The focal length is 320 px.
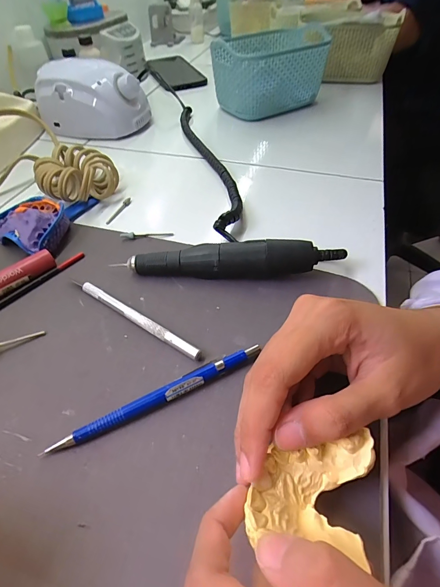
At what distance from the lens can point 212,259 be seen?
0.249 meters

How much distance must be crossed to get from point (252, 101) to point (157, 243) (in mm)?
296

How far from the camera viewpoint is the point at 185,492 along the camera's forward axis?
16.7cm

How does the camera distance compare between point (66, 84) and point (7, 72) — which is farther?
point (7, 72)

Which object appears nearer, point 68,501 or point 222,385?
point 68,501

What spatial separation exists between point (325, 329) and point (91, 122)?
1.466 feet

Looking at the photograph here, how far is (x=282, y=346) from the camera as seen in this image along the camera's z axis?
0.147 m

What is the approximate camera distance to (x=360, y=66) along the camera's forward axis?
0.545m

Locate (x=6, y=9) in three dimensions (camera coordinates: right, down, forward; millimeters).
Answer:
(-321, -427, 484)

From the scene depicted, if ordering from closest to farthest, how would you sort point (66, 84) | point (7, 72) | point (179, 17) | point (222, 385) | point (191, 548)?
1. point (191, 548)
2. point (222, 385)
3. point (66, 84)
4. point (7, 72)
5. point (179, 17)

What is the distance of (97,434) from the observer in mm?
185

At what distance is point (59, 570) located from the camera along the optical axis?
149 mm

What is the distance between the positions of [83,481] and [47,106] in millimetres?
480

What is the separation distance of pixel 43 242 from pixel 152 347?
0.147 meters

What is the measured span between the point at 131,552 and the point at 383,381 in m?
0.143

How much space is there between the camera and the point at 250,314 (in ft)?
0.791

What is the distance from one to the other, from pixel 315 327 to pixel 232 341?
8.8 cm

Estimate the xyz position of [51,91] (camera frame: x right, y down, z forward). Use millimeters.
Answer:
(-225, -270, 429)

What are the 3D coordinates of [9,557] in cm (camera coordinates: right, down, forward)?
(-10.0, 12.6, 15.3)

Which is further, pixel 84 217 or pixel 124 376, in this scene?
pixel 84 217

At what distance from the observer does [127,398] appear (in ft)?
0.668

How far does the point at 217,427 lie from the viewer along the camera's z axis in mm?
189

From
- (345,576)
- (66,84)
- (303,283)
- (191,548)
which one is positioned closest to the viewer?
(345,576)
